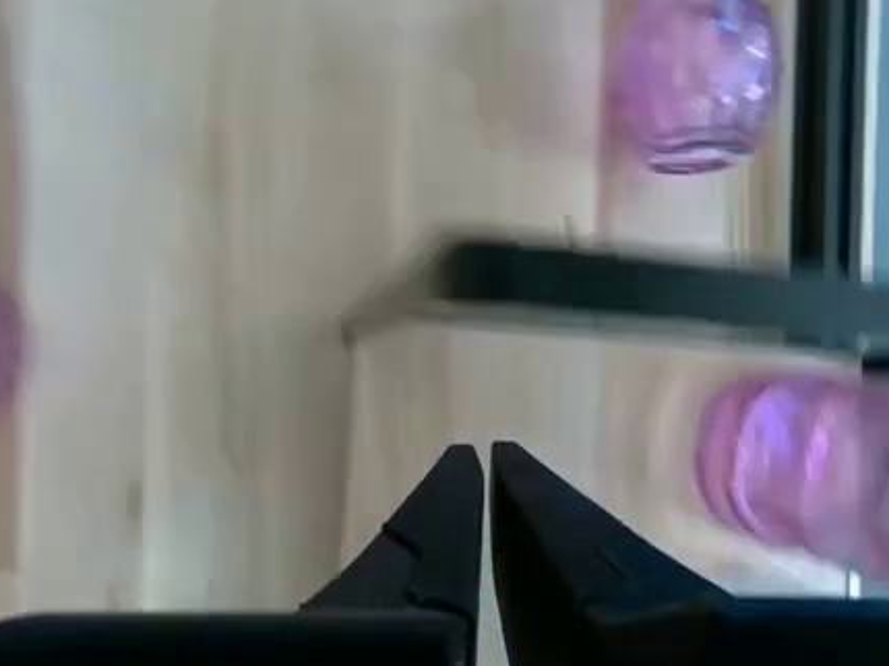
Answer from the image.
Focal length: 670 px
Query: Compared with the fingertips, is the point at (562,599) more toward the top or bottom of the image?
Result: bottom
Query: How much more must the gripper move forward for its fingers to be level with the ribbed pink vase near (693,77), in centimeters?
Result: 17.9
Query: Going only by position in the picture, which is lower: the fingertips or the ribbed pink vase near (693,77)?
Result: the fingertips
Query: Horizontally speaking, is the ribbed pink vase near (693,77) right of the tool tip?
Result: yes
